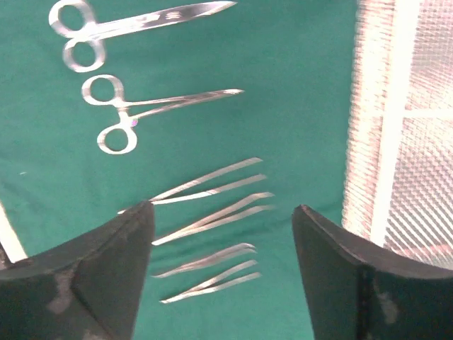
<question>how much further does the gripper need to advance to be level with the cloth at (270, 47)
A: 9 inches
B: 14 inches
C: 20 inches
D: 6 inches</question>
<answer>D</answer>
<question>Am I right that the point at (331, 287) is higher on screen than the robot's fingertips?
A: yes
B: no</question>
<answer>B</answer>
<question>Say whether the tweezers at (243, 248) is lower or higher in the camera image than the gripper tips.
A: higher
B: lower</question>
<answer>B</answer>
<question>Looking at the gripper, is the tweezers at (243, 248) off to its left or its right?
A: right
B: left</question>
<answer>A</answer>
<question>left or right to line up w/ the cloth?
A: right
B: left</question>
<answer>A</answer>
